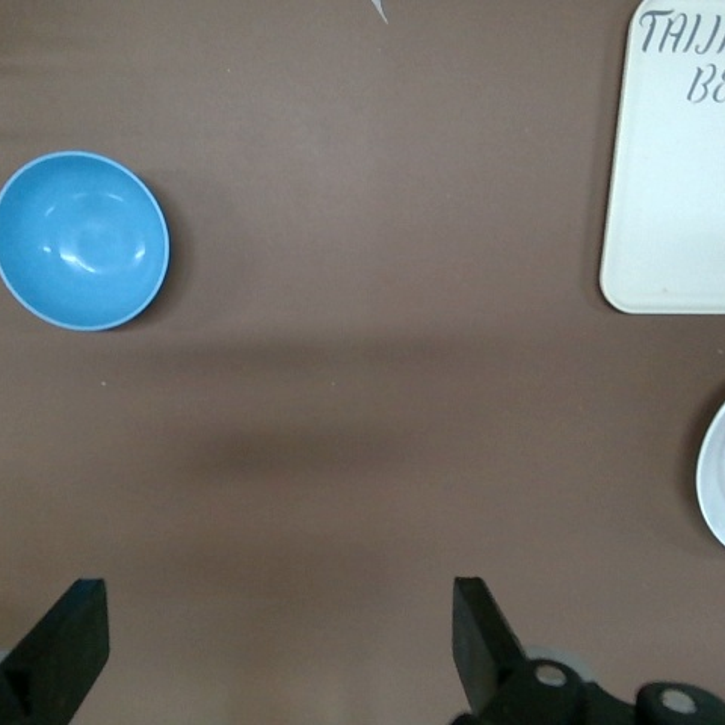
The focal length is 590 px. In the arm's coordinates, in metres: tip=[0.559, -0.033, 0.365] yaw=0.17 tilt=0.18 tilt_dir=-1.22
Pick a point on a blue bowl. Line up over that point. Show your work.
Blue bowl: at (80, 240)
Going straight down, the gripper lands at: (293, 332)
Error right in the image ~ -0.173 m
Error up in the image ~ 0.084 m
Image right, in the arm's axes = (cos(yaw), sin(yaw)) = (cos(0.17), sin(0.17)) = (0.986, 0.169)
Image up, in the arm's axes = (-sin(yaw), cos(yaw)) = (-0.169, 0.986)
Move = error right * image right + error up * image up = -0.173 * (0.986, 0.169) + 0.084 * (-0.169, 0.986) = (-0.185, 0.054) m
Goal = tip + move = (0.559, -0.033) + (-0.185, 0.054) = (0.374, 0.021) m
Distance to move = sqrt((-0.185)**2 + 0.054**2) = 0.193 m
Lined up before moving (within 0.02 m)? 0.193 >= 0.02, so no
